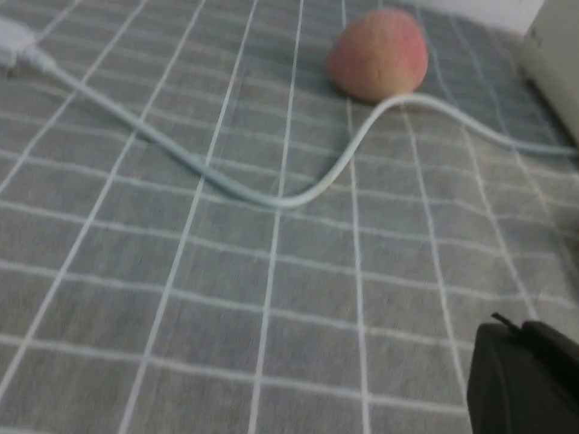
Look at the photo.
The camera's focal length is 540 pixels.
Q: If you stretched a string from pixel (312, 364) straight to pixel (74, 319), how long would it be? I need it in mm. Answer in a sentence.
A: The straight-line distance between pixel (312, 364) and pixel (74, 319) is 106 millimetres.
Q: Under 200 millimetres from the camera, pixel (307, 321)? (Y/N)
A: N
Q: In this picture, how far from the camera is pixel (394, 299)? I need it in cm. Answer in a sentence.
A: In this image, the depth of pixel (394, 299) is roughly 30.2 centimetres.
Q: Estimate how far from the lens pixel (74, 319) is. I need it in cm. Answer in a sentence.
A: The estimated depth of pixel (74, 319) from the camera is 23.3 centimetres.
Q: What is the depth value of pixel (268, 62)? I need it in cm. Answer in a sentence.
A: The distance from the camera to pixel (268, 62) is 47.5 centimetres.
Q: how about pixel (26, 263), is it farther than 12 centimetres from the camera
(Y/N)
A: Y
